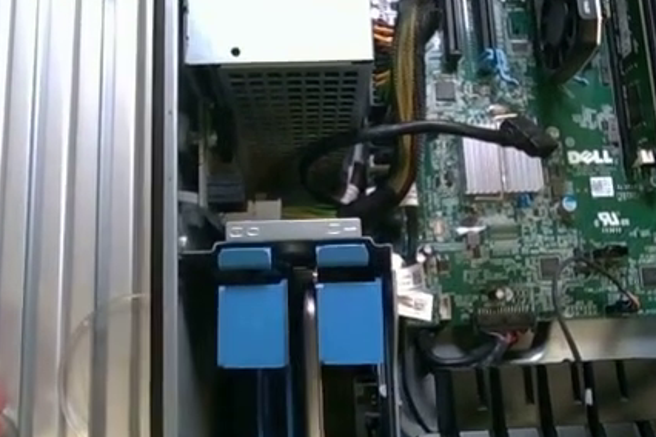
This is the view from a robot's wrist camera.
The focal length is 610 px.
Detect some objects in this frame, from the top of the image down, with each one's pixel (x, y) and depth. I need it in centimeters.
1. black power cable: [522, 134]; 26.9 cm
2. silver heatsink: [490, 170]; 33.7 cm
3. black power cable: [493, 348]; 31.9 cm
4. black power cable: [410, 388]; 32.9 cm

